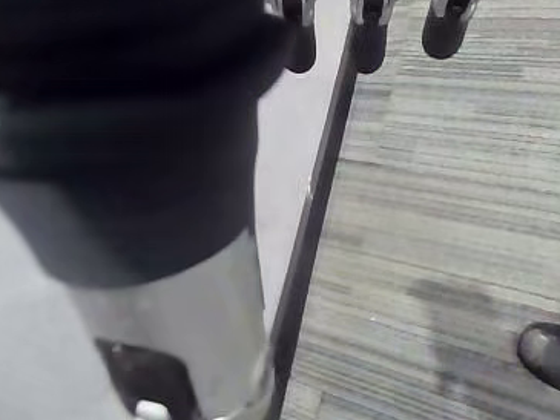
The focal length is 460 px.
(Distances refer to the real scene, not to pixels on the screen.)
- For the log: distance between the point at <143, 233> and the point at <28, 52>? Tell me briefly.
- Around 2.1 cm.
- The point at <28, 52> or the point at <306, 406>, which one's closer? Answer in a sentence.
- Pretty sure it's the point at <28, 52>.
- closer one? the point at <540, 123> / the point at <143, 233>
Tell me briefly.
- Going with the point at <143, 233>.
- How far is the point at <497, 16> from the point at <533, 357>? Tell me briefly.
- ~49.1 cm
